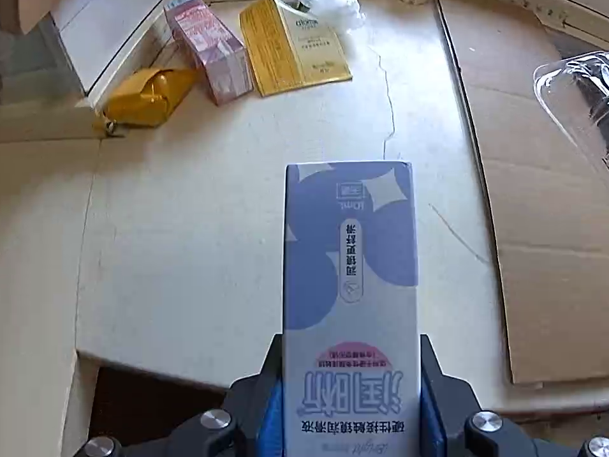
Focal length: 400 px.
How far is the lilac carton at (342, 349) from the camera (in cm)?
10.4
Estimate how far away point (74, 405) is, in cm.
20.3
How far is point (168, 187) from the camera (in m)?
0.27
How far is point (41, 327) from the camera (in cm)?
21.6
